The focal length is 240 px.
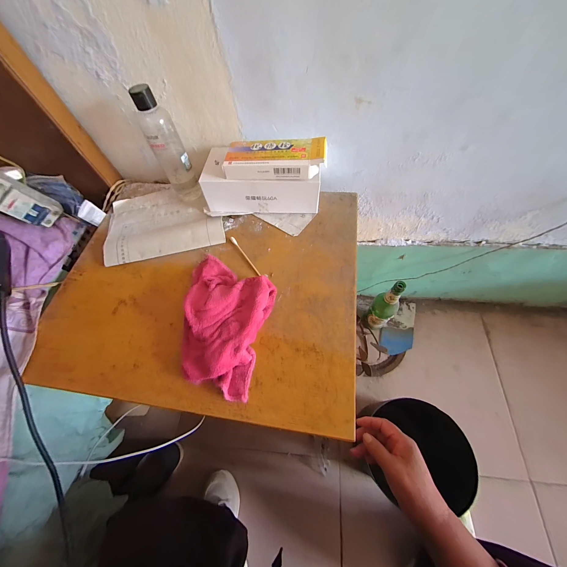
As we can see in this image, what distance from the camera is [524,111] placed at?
327 mm

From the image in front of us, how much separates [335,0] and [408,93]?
13.6 cm

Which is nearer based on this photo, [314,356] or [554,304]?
[314,356]

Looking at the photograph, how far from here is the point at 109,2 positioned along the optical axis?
26.2 cm

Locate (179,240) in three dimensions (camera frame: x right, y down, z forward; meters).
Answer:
(-0.163, -0.067, 0.373)

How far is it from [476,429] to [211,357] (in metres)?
0.85

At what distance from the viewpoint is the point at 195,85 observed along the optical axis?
0.33 meters

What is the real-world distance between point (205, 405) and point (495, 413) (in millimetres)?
849

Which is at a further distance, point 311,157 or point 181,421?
point 181,421

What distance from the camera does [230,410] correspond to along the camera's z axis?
0.27 meters

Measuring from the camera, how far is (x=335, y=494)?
0.64 metres

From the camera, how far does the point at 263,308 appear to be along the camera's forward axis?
11.79 inches

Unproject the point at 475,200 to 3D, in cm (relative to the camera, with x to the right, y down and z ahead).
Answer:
(37.1, -16.1, 46.2)

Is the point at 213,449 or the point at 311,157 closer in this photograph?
the point at 311,157

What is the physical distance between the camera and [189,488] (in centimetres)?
65.6

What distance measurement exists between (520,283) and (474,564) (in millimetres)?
747

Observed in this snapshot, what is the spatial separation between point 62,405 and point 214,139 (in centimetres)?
48.5

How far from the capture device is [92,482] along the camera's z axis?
460mm

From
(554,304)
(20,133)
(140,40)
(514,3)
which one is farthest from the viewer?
(554,304)

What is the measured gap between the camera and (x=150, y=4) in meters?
0.26

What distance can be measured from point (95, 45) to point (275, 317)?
16.09 inches

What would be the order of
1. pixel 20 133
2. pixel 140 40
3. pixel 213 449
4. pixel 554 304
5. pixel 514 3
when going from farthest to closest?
pixel 554 304 > pixel 213 449 > pixel 20 133 > pixel 140 40 > pixel 514 3

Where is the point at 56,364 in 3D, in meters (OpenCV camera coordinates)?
(-0.295, 0.105, 0.309)
